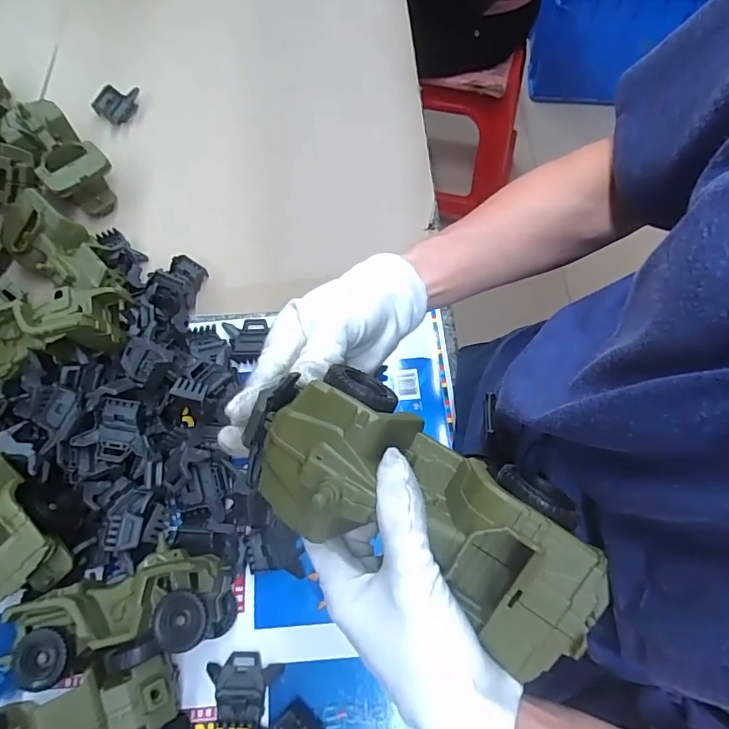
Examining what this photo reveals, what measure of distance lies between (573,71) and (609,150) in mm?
1381

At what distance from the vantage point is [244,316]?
22.86 inches

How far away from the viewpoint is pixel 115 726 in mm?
385

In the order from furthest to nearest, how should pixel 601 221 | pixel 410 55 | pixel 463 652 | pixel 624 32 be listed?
1. pixel 624 32
2. pixel 410 55
3. pixel 601 221
4. pixel 463 652

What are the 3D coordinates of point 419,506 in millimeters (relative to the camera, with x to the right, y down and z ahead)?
(26, 66, 233)

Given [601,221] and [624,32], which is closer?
[601,221]

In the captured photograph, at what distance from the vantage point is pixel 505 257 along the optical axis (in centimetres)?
37.0

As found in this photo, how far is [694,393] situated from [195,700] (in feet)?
1.547

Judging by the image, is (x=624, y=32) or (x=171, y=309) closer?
(x=171, y=309)

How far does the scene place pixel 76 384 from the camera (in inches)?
19.64

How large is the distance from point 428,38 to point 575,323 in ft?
2.664

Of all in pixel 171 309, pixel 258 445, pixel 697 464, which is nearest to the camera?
pixel 697 464

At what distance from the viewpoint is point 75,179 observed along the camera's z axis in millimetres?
603

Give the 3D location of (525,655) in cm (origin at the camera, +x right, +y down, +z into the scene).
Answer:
(7.5, 13.5, 23.2)

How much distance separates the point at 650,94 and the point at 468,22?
29.70 inches

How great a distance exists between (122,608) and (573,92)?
5.639 feet

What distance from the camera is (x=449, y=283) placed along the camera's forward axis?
0.368 metres

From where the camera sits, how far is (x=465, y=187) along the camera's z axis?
1.454 meters

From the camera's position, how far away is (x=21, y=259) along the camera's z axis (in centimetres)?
57.3

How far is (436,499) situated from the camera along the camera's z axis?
0.873ft

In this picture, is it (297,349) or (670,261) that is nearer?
(670,261)

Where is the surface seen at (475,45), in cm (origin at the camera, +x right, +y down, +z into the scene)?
(21.4, -61.5, 96.2)

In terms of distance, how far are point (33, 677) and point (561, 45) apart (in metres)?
1.744
